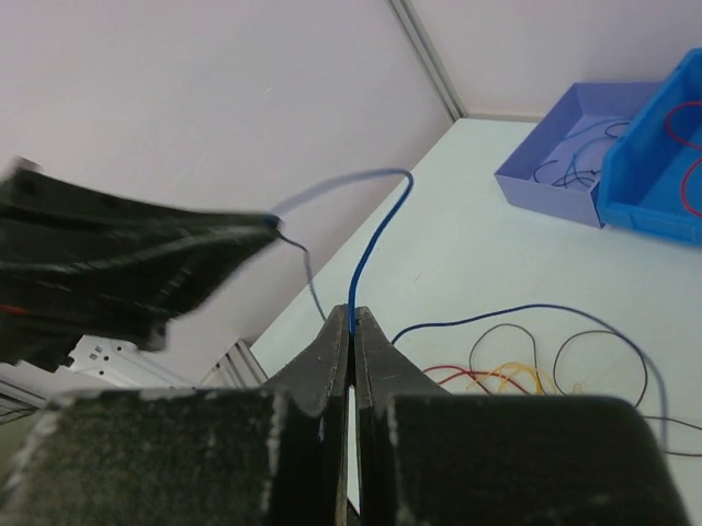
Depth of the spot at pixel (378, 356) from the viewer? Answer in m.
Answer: 0.095 m
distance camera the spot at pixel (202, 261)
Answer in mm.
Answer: 220 mm
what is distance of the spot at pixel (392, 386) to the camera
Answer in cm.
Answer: 7.9 cm
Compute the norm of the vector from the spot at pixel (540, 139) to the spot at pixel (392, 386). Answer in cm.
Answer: 74.2 cm
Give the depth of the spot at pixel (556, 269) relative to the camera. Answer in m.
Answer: 0.597 m
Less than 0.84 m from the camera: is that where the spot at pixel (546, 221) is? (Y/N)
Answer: Y
